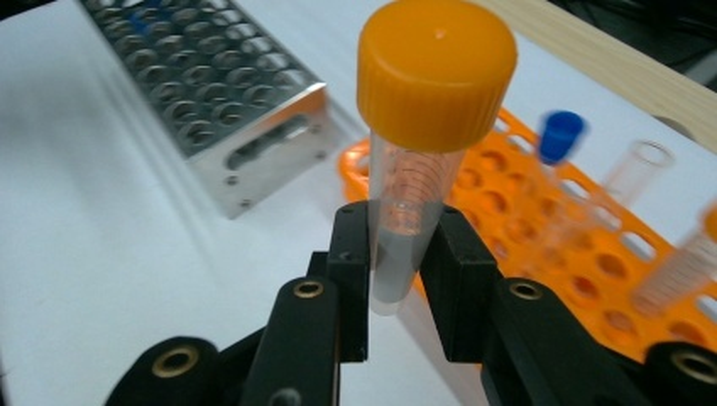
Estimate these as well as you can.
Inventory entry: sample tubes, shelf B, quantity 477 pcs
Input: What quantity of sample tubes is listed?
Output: The entry lists 477 pcs of sample tubes.
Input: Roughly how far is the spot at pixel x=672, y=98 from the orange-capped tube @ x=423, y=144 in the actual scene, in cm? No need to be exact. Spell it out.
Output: forty-two centimetres
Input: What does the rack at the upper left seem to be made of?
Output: It looks like it's made of metal.
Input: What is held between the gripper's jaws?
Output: It's a clear tube with a screw cap.
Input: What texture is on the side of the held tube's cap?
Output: The side of the cap has fine vertical ridges.
